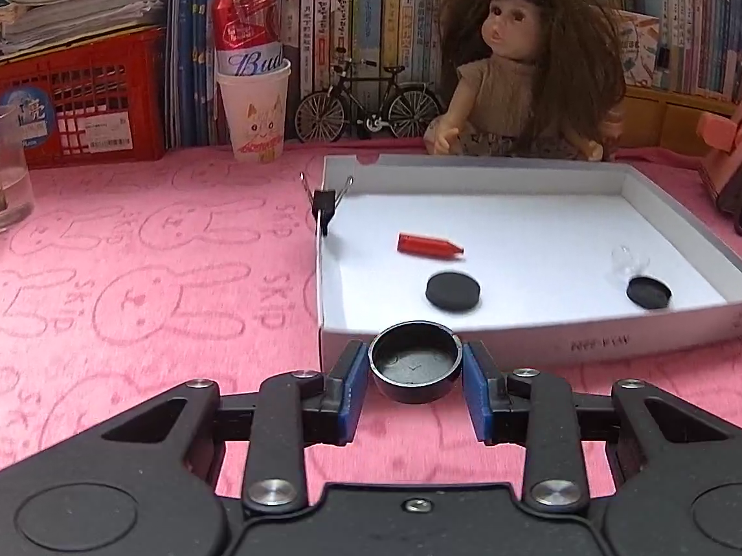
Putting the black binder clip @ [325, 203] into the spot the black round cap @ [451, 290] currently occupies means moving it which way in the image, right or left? Right
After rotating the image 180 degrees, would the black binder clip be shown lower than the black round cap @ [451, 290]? Yes
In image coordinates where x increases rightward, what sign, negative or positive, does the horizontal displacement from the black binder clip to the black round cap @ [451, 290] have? Positive
